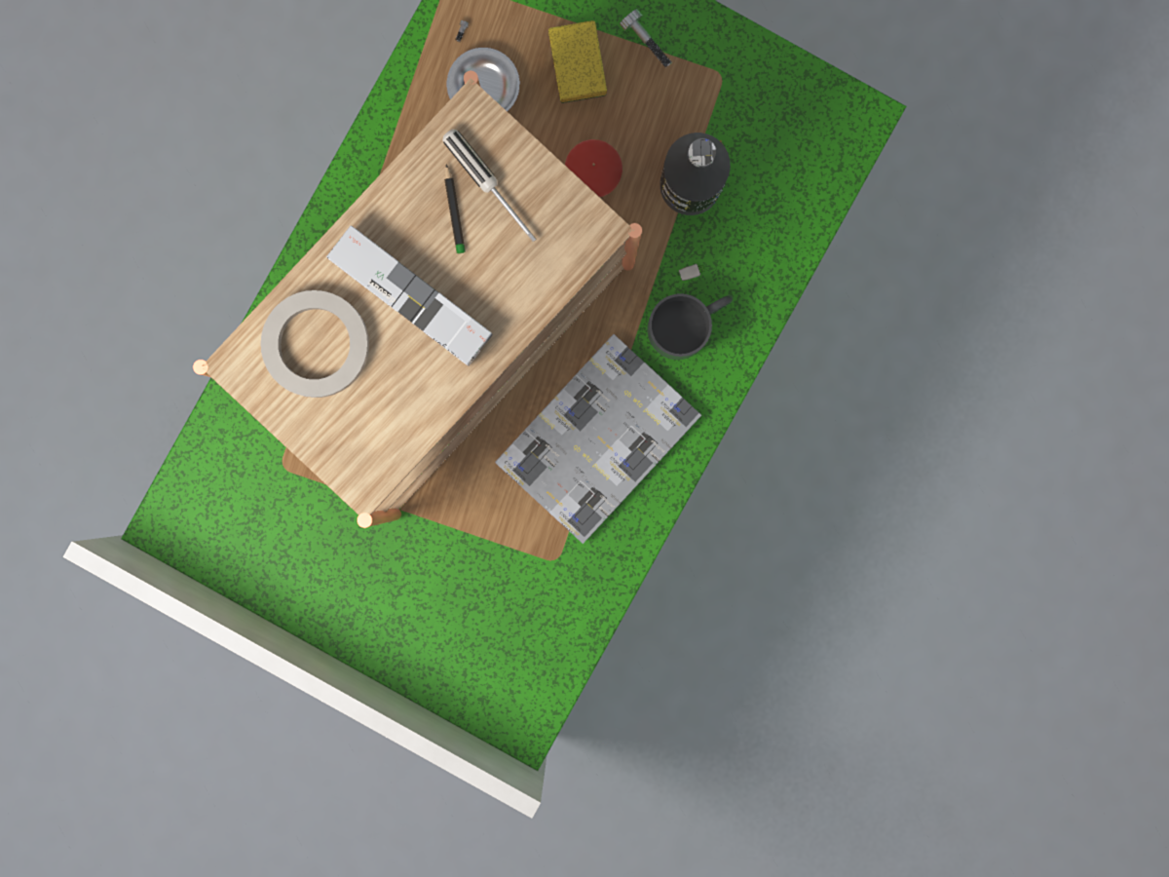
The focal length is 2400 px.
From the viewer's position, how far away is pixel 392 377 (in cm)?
255.3

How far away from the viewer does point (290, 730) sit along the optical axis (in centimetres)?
362.5

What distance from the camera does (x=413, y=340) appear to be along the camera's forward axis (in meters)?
2.554

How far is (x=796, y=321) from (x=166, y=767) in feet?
3.828

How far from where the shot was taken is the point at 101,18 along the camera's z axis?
11.949ft

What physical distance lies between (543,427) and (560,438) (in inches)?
0.99

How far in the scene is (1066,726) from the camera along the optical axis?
11.892 ft

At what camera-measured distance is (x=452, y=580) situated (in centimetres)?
295.7

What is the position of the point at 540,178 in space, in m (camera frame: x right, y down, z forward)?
(-0.047, -0.276, 2.557)

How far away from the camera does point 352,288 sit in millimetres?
2555

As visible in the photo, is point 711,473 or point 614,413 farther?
point 711,473

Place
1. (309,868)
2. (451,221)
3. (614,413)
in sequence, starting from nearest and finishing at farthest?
1. (451,221)
2. (614,413)
3. (309,868)

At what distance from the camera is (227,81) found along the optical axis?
3.640 metres

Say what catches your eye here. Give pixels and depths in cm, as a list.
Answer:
- bowl (490,74): 296.3 cm
- screwdriver (477,171): 253.7 cm

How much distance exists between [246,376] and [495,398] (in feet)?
1.528

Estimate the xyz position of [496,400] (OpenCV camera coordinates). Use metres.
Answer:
(-0.108, -0.046, 2.946)

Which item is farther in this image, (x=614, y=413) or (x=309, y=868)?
(x=309, y=868)

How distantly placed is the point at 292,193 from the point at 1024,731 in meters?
1.373
